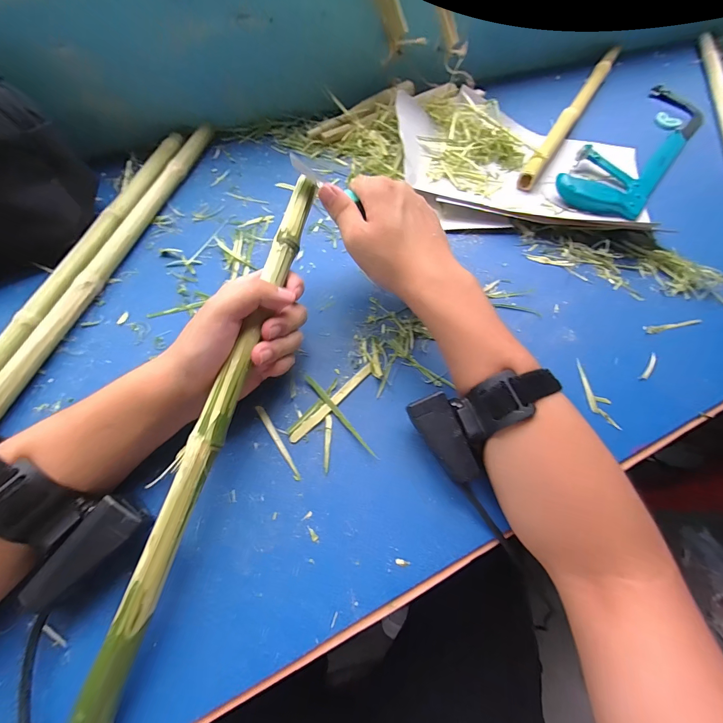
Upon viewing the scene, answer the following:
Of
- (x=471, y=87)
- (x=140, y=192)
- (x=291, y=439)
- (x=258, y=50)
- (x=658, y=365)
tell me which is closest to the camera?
(x=291, y=439)

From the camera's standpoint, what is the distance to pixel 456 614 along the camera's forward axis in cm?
40.3

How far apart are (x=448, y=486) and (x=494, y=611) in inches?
9.80

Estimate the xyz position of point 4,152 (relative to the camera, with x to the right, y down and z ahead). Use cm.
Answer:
(-31.7, -18.6, 30.1)

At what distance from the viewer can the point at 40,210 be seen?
34.0 cm

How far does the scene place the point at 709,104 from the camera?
568mm

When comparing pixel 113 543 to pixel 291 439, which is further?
pixel 291 439

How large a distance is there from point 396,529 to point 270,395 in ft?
0.502

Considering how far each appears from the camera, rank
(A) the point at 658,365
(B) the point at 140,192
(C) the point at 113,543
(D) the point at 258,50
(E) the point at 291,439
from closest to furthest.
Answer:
(C) the point at 113,543
(E) the point at 291,439
(A) the point at 658,365
(B) the point at 140,192
(D) the point at 258,50

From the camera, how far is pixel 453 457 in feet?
0.842

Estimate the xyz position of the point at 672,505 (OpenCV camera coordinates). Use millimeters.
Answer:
(932, 434, 1017)

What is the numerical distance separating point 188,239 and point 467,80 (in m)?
0.486

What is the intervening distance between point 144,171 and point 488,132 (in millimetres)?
452

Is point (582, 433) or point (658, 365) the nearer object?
point (582, 433)

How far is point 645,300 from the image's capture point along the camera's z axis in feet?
1.234

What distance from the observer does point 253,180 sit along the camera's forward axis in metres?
0.441

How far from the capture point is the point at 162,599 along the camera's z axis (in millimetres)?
231

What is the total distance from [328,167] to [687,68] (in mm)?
733

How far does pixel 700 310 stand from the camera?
37.3cm

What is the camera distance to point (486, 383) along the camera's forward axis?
24.5 cm

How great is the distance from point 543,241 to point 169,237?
0.441 metres

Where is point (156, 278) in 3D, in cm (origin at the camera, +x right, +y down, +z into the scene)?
(-21.8, -8.8, 36.0)

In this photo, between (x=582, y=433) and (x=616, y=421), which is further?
(x=616, y=421)
